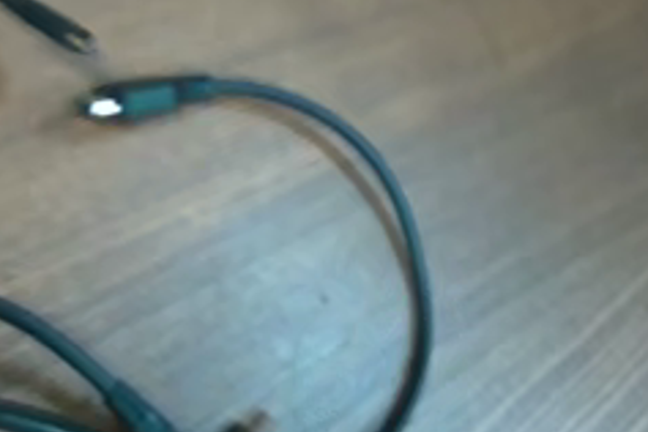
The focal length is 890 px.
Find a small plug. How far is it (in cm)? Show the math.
Position in the image: (143, 99)
Opposite edges: (79, 106), (213, 91)
Span in the image = sqrt((213 - 79)^2 + (106 - 91)^2) = 135 px
True span: about 4.9 cm
Distance = focal length * true span / span in the image = 890 * 4.9 / 135 = 32.3 cm
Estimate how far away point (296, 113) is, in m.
0.352
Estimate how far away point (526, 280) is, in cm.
39.4
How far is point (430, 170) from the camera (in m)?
0.383
